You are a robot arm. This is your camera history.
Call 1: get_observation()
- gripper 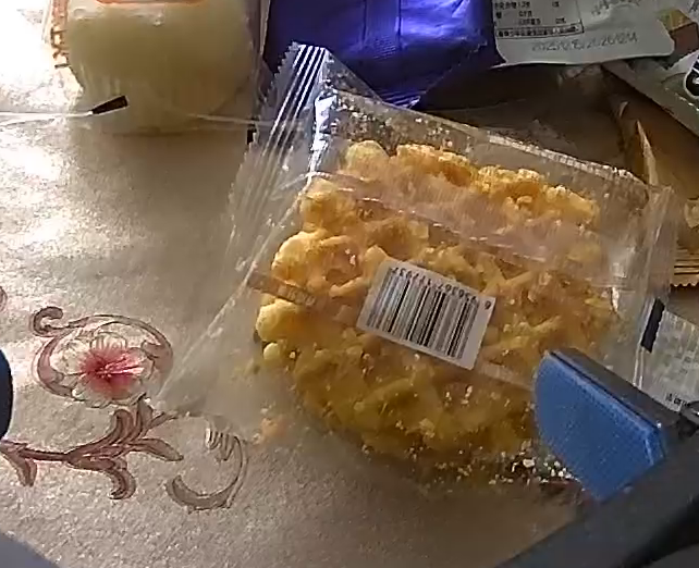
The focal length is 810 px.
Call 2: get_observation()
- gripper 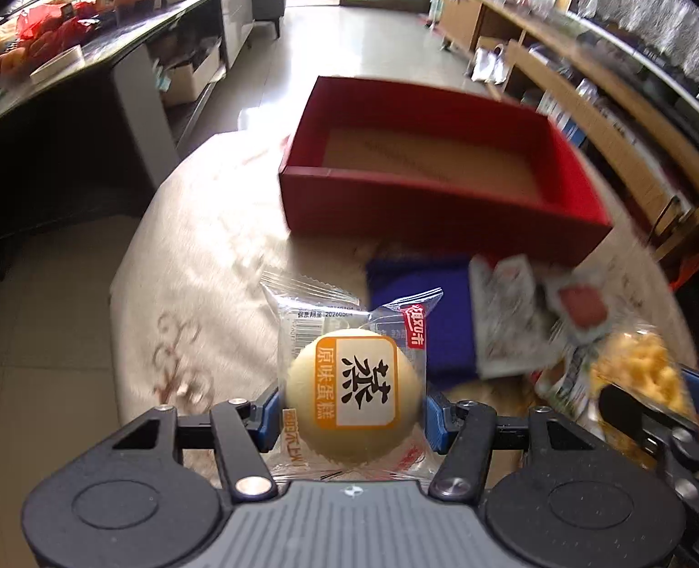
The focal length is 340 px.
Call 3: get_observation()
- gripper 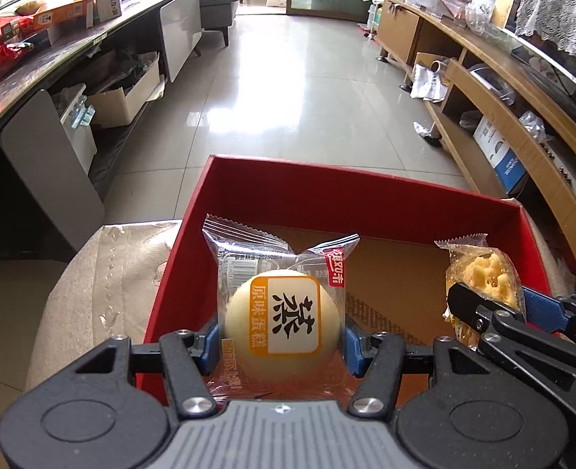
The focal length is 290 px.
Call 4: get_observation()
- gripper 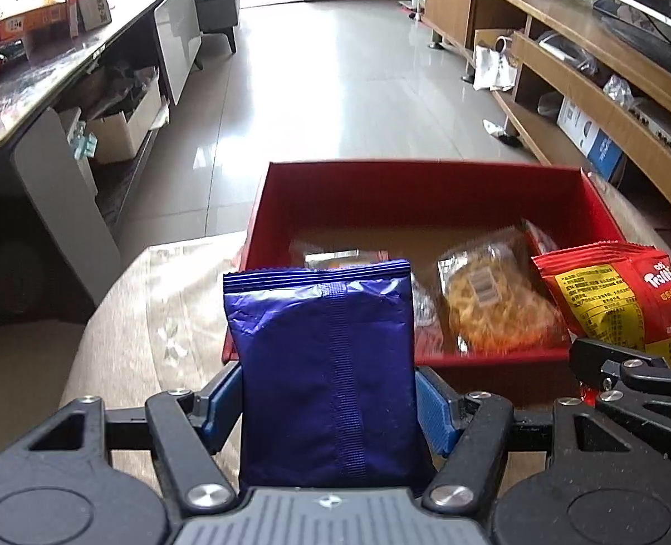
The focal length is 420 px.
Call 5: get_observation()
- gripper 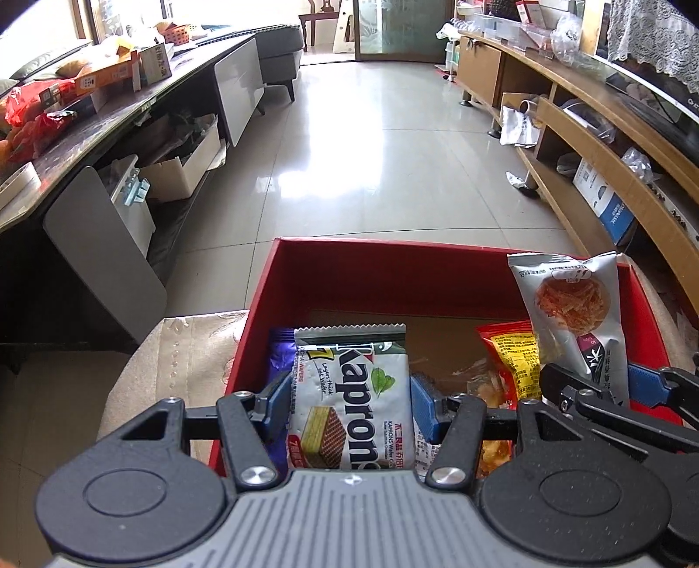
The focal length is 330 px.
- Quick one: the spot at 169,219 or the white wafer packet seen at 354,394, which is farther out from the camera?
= spot at 169,219
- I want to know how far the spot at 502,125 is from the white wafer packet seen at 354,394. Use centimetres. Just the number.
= 94
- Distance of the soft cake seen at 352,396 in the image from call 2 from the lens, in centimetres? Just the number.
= 11
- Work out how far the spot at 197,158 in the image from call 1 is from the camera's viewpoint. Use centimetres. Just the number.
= 22
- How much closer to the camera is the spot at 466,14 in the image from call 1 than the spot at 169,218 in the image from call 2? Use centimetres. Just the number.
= 7
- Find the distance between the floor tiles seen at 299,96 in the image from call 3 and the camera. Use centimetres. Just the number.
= 91
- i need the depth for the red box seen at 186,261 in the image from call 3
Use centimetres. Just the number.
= 17
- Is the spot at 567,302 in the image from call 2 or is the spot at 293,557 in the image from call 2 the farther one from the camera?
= spot at 567,302 in the image from call 2
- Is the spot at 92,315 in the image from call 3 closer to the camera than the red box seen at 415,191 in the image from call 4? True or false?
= True.
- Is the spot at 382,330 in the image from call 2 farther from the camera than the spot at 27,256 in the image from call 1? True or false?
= False.
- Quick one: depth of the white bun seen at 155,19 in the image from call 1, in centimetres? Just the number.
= 20
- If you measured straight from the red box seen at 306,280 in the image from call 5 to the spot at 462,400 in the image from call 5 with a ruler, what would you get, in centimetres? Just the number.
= 15
